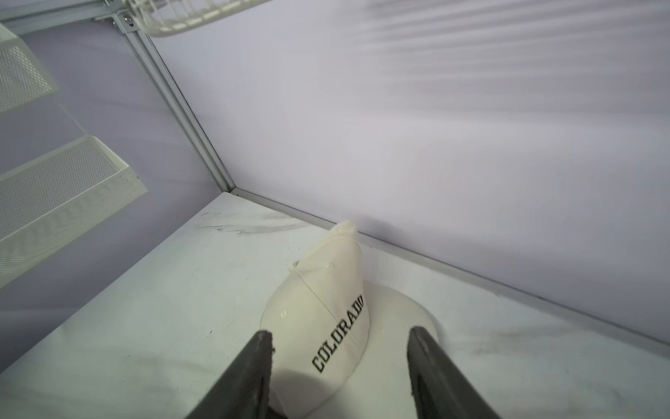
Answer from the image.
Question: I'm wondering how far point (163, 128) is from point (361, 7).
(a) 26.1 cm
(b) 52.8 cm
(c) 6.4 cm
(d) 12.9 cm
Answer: b

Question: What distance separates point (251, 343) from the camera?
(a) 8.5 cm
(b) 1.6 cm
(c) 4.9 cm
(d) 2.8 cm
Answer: a

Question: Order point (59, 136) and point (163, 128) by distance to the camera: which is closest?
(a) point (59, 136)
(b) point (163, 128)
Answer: a

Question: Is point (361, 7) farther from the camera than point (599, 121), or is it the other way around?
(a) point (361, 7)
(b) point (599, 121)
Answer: a

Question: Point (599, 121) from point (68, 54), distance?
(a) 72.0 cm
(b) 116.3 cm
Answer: a

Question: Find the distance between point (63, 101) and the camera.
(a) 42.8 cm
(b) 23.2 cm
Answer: a

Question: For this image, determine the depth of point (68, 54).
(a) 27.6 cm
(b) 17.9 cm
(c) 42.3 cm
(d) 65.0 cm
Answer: c

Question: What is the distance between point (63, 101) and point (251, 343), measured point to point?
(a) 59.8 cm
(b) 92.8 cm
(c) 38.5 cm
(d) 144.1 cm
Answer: a

